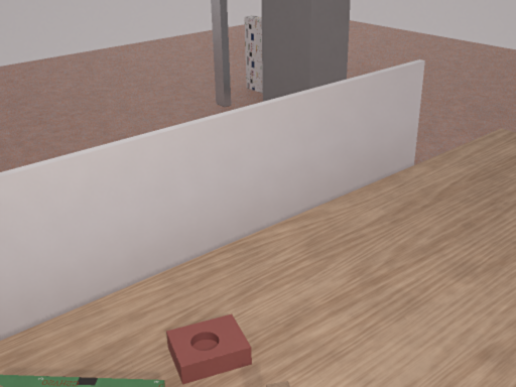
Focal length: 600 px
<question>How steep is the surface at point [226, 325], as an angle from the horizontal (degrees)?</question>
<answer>0</answer>
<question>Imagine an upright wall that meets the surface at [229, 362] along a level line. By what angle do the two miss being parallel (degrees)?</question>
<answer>0</answer>
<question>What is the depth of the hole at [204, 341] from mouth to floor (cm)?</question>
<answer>1.4</answer>
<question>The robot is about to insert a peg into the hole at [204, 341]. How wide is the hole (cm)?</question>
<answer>4.0</answer>
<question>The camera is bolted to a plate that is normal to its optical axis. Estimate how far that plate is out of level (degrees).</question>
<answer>64</answer>
